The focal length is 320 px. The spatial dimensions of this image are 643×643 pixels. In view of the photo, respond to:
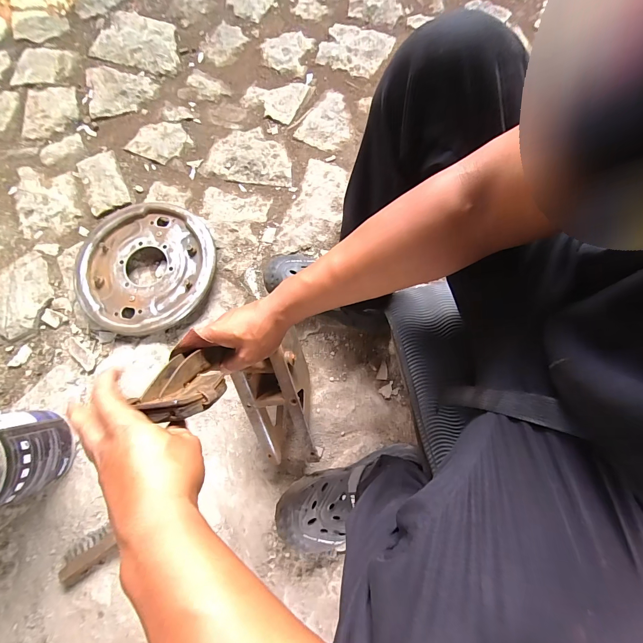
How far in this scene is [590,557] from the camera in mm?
214

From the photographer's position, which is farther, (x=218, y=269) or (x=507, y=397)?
(x=218, y=269)

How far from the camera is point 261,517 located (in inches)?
23.58

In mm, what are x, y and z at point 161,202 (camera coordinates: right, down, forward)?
(-379, -282, 770)

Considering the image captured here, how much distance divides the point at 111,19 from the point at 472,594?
4.616 ft

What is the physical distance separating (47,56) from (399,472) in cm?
133.5

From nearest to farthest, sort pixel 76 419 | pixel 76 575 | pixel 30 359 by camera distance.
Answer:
pixel 76 419
pixel 76 575
pixel 30 359

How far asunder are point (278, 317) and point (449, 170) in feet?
0.70

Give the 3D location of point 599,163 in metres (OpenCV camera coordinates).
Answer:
(0.179, -0.102, 0.209)

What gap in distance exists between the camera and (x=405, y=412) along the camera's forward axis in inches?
25.05

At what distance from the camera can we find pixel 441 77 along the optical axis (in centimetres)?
28.5

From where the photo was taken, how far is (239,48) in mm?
896

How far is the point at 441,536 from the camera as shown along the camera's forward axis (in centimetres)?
22.5

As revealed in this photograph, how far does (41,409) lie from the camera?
2.112 feet

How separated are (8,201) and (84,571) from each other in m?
0.84

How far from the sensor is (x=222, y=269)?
73.1 cm

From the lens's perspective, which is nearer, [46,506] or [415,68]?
[415,68]

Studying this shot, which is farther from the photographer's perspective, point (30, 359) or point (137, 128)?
point (137, 128)

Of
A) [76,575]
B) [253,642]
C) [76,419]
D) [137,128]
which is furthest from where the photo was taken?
[137,128]

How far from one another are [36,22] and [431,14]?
3.660ft

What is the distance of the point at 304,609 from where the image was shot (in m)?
0.55

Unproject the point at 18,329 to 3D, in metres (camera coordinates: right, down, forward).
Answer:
(-0.655, 0.018, 0.703)

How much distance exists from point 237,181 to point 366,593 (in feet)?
2.64
